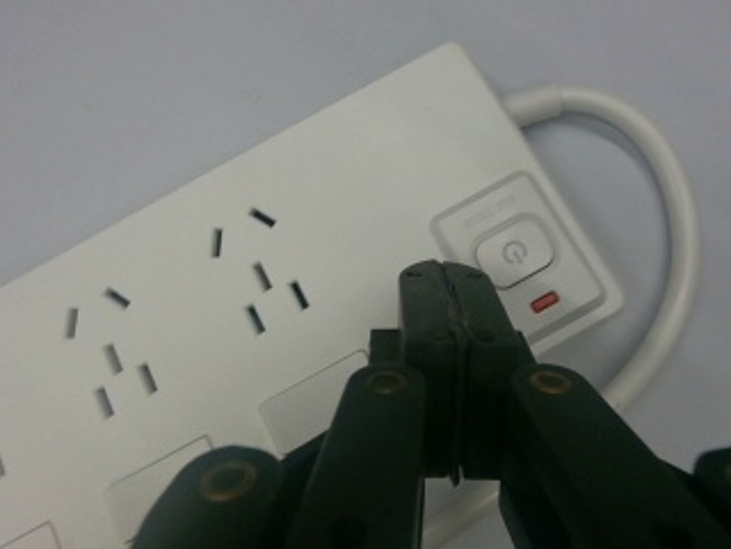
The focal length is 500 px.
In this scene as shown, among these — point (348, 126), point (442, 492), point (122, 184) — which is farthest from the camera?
point (122, 184)

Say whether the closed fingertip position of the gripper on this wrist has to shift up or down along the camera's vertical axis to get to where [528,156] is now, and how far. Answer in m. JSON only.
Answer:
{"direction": "up", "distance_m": 0.037}

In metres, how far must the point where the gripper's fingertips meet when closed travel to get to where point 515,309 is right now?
0.021

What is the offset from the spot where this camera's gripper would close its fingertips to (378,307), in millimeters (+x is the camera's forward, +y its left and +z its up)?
(12, 13, -2)

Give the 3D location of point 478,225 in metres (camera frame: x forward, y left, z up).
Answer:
(0.123, -0.028, 0.012)

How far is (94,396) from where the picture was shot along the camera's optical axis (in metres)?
0.131

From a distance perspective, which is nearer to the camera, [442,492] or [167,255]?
[442,492]

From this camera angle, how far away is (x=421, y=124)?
0.433 feet

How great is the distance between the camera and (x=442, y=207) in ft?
0.415

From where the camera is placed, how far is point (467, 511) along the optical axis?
115 mm

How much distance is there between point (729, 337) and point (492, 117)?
0.090 m

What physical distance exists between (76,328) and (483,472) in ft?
0.370

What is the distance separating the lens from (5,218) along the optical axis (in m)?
0.175

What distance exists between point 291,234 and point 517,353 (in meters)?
0.075

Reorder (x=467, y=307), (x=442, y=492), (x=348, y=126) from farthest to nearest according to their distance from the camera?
(x=348, y=126), (x=442, y=492), (x=467, y=307)

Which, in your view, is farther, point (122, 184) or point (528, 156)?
point (122, 184)

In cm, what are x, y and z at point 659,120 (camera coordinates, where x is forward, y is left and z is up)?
(14.6, -9.0, 4.8)

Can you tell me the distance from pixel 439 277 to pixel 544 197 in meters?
0.048

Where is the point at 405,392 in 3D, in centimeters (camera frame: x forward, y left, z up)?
(6.8, -0.6, -1.6)

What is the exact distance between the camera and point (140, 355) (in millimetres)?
131

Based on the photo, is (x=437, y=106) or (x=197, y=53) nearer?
(x=437, y=106)

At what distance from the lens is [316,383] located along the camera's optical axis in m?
0.123

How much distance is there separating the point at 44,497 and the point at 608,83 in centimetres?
19.6

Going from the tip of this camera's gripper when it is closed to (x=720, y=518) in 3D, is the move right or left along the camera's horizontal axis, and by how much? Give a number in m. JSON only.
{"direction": "right", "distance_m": 0.023}

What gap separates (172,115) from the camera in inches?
6.80

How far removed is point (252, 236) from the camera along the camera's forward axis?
0.133 m

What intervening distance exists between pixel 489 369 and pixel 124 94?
165 millimetres
